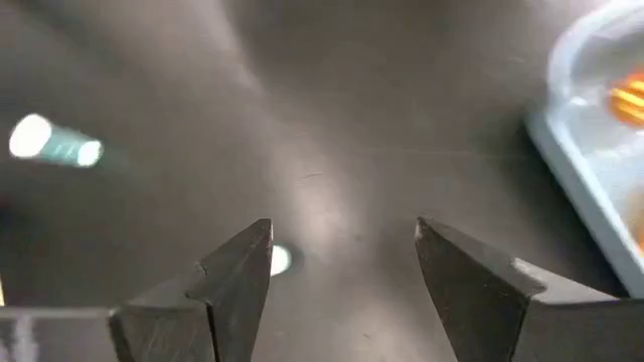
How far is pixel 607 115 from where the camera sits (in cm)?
22.9

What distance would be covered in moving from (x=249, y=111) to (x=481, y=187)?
204 mm

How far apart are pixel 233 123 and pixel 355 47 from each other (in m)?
0.13

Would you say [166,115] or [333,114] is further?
[166,115]

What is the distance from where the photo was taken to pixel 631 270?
0.19 m

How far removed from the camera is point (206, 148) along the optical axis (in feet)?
0.98

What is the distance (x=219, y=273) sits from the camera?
0.226 feet

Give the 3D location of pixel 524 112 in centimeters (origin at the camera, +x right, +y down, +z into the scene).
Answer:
(15.4, -5.0, 24.3)

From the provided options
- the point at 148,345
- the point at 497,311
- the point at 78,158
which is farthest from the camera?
the point at 78,158

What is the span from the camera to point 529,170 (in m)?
0.23

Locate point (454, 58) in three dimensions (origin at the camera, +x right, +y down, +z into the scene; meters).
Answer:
(0.109, -0.097, 0.263)

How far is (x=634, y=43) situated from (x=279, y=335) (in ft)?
1.02

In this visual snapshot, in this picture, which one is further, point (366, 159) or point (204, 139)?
point (204, 139)

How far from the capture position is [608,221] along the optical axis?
0.19 metres

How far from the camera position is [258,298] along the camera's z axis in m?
0.09

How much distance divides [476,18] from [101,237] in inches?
15.29

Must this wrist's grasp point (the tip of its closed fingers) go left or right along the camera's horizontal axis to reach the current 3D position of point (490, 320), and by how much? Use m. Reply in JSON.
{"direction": "right", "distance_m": 0.025}

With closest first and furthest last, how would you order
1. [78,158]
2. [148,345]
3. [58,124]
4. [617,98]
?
[148,345], [617,98], [78,158], [58,124]

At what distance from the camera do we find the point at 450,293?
84 mm

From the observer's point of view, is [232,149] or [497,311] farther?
[232,149]

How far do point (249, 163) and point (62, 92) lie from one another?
0.793ft

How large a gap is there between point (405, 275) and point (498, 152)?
11.5 cm

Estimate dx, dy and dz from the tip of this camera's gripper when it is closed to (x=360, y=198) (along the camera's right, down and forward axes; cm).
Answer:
(2.2, -0.3, 15.0)

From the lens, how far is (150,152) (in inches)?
12.29

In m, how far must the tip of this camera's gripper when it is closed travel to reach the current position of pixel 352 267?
0.15

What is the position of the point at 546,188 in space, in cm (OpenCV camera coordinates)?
(16.2, 0.7, 23.0)

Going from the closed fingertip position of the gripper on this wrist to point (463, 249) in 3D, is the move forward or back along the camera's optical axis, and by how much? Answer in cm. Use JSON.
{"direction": "back", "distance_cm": 3.1}
